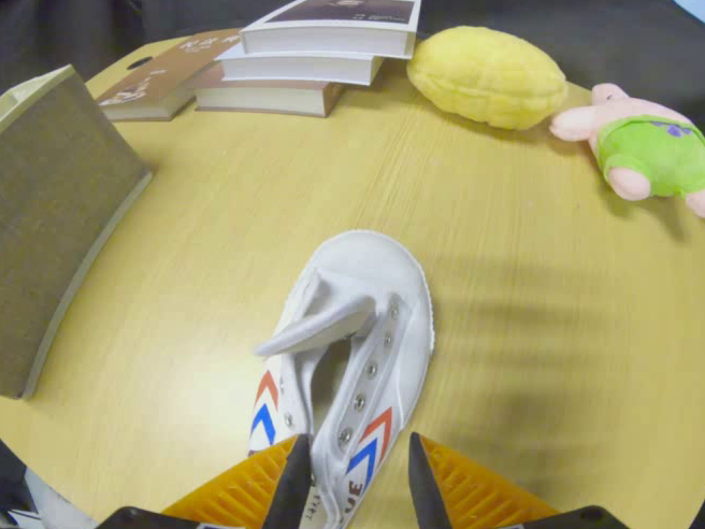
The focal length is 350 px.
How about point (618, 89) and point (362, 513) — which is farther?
point (618, 89)

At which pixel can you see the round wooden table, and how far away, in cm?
(538, 359), 22.0 cm

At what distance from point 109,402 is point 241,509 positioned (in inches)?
7.84

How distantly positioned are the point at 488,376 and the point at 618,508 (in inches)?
7.78

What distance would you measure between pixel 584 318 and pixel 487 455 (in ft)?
0.478

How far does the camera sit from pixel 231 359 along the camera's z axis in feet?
0.732

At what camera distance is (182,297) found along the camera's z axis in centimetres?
24.3

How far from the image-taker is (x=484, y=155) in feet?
1.042

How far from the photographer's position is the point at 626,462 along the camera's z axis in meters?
0.175

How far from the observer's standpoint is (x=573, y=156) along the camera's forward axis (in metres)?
0.330

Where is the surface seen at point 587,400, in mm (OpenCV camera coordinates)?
(177, 112, 203)

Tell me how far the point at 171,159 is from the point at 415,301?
28.5cm

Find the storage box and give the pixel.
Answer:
(1,240)

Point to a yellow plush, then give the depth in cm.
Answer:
(486,77), 26.7 cm

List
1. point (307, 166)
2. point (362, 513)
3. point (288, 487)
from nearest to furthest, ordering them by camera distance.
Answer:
1. point (288, 487)
2. point (362, 513)
3. point (307, 166)

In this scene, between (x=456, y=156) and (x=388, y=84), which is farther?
(x=388, y=84)

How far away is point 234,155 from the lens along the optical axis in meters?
0.309

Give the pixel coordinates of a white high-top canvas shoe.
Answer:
(365, 338)

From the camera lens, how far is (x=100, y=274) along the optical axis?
250 mm

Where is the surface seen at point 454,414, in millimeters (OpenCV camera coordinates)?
(66, 110, 202)

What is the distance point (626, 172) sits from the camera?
0.247 m
